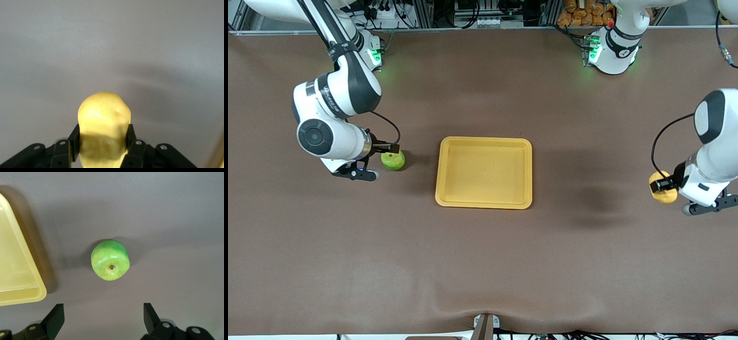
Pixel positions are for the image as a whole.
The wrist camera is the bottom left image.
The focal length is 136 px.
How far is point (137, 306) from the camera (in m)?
0.407
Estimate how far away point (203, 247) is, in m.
0.325
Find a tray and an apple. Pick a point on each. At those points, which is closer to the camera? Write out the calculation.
Tray: pixel (21, 292), depth: about 34.8 cm
Apple: pixel (110, 260), depth: about 25.3 cm
Comparison: 25.3 < 34.8
Closer: apple
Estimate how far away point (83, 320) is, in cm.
42.8
